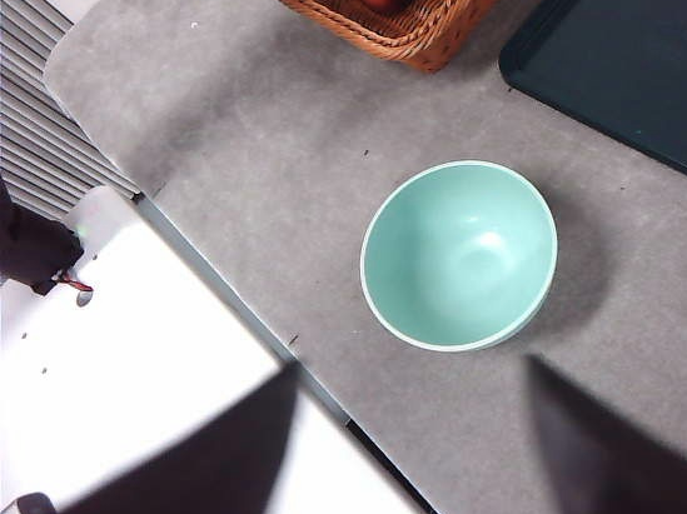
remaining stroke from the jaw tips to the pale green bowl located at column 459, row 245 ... 252 millimetres
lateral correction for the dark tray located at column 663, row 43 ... right
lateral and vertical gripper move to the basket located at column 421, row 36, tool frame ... 7 millimetres right; 61 millimetres up
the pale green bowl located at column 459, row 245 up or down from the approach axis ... down
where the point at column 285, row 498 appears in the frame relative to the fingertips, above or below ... below
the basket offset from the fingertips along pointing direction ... 319 millimetres
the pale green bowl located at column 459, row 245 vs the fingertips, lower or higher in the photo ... higher
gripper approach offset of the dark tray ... 309 millimetres
